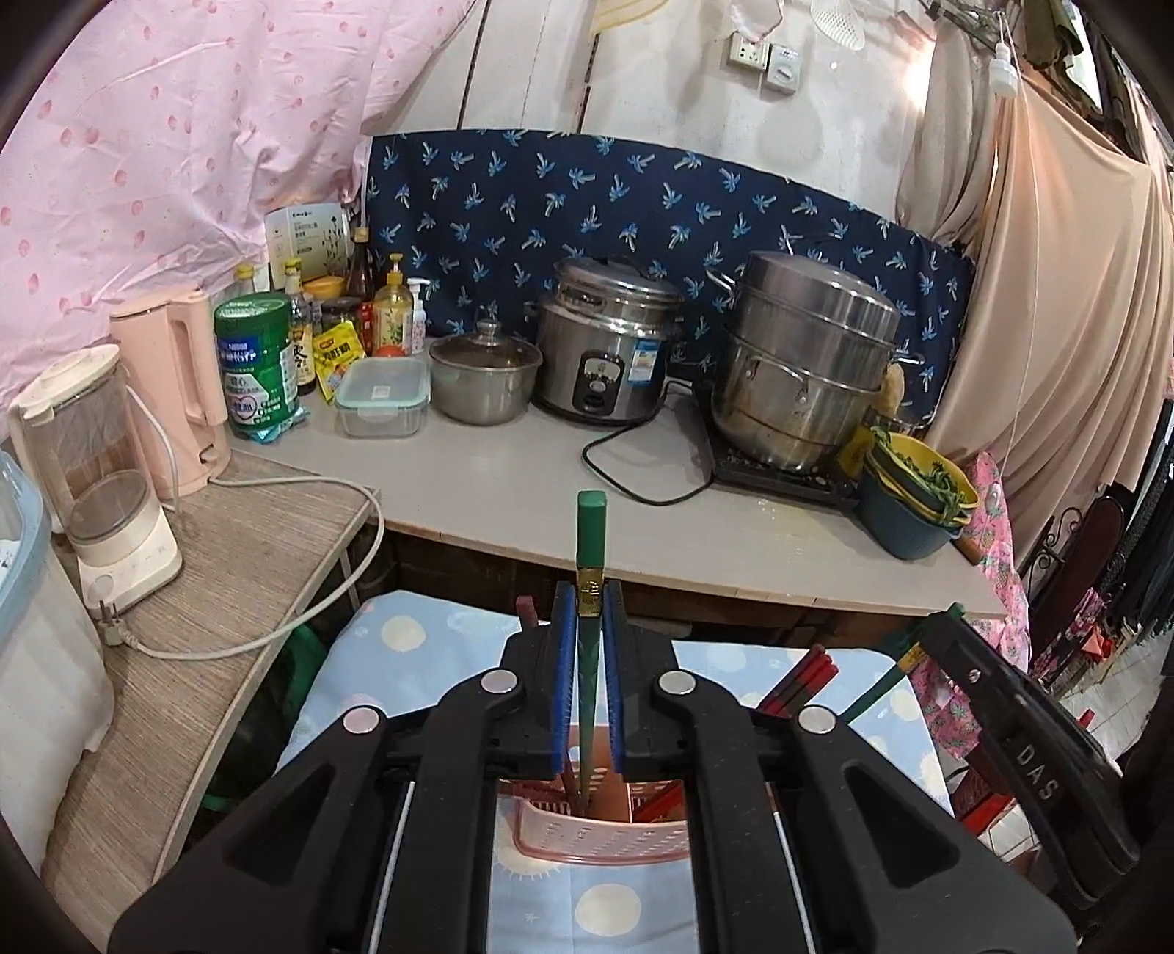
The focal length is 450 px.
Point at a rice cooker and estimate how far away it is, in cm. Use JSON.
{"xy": [609, 319], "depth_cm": 66.8}
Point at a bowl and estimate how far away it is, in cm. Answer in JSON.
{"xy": [910, 538], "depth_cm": 58.7}
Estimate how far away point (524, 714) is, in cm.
7.4
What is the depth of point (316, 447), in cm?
58.0
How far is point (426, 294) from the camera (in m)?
0.965
